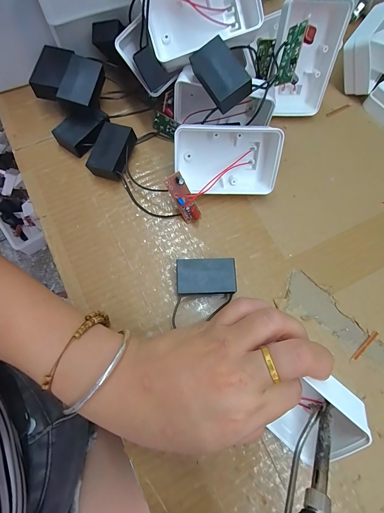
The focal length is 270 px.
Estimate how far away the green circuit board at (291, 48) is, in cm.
20.6
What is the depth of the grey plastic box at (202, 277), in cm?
22.0
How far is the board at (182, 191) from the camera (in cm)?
22.9
